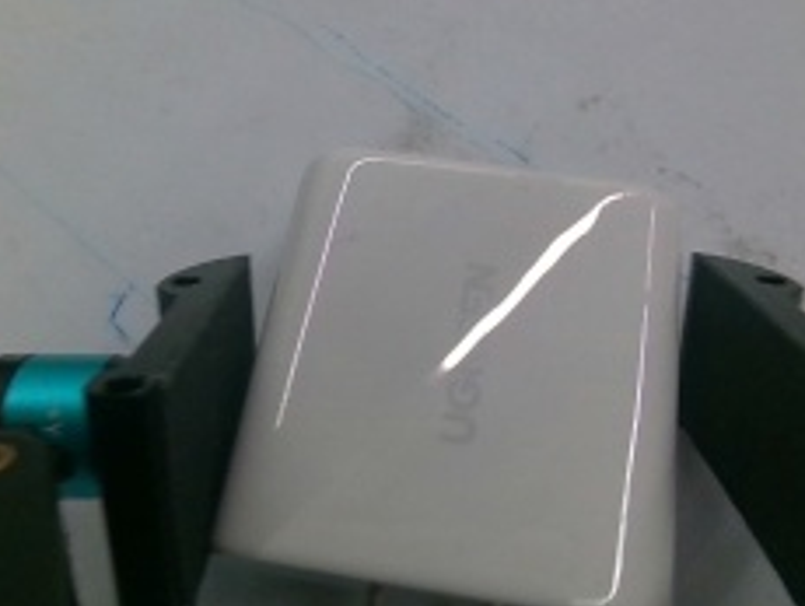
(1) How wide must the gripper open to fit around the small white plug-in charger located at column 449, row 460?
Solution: 44 mm
